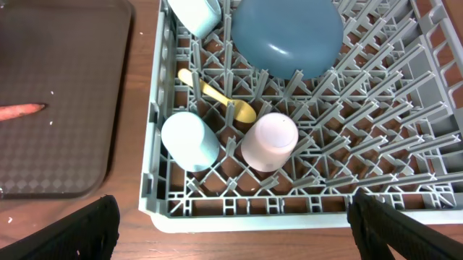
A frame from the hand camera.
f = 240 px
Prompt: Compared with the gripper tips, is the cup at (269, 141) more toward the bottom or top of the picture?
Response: Top.

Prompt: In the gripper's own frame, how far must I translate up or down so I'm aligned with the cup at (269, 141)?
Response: Down: 6.5 cm.

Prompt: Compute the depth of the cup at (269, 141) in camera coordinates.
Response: 29.3 cm.

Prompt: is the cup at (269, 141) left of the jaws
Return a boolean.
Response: False

